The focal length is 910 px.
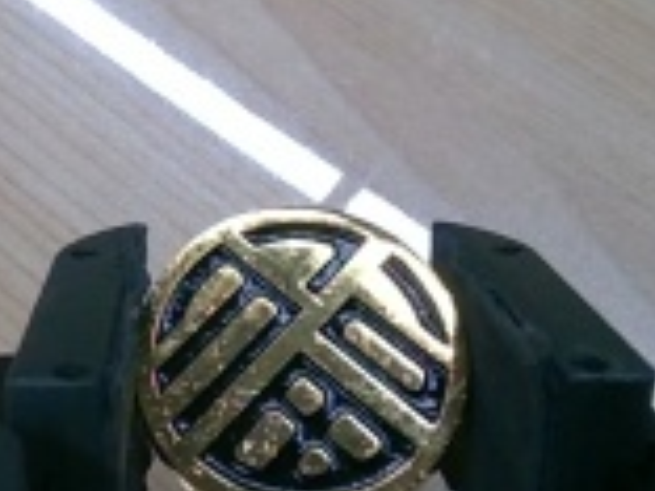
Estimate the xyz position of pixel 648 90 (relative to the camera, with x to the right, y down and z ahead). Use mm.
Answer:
(52, -26, 158)

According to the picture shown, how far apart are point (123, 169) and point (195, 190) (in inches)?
0.49

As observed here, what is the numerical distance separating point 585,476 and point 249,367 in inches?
1.24

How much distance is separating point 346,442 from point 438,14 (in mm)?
97

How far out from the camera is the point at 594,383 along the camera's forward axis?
0.244ft

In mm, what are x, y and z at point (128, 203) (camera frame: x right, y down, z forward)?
(-32, -7, 143)

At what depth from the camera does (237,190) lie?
5.71 inches

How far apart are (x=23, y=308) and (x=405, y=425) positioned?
7.2 centimetres

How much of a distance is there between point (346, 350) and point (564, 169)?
0.073m

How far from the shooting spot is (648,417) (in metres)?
0.076

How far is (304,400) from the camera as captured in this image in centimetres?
8.8

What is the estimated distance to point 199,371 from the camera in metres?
0.089

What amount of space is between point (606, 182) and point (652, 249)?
0.013 meters

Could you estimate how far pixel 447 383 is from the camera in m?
0.089

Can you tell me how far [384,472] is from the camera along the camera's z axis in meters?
0.085

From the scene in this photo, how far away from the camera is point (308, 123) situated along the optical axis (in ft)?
0.495

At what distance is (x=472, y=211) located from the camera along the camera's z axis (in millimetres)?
146

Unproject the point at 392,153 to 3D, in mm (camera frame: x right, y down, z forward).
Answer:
(10, -15, 150)
